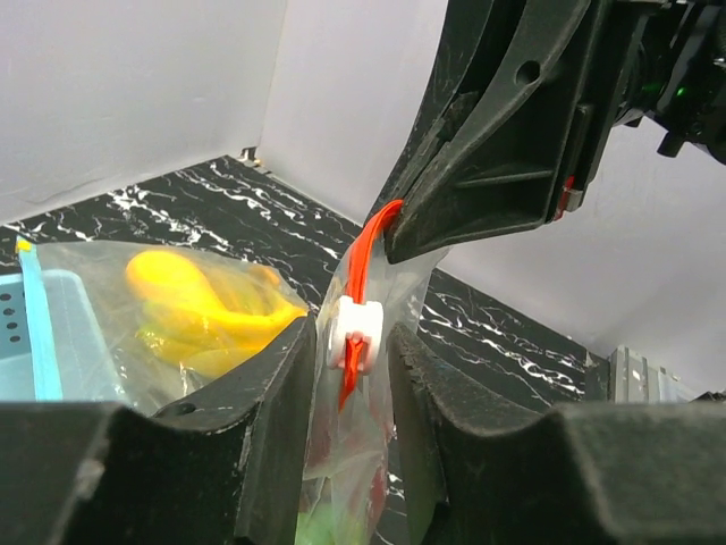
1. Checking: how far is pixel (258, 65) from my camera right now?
about 78.1 centimeters
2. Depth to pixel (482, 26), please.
about 16.4 centimeters
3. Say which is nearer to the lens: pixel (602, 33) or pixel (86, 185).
pixel (602, 33)
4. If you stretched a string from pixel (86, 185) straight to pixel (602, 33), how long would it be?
about 63.5 centimeters
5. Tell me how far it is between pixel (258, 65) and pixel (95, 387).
about 66.5 centimeters
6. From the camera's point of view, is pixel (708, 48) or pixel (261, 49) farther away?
pixel (261, 49)
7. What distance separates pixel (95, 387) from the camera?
about 28.7 centimeters
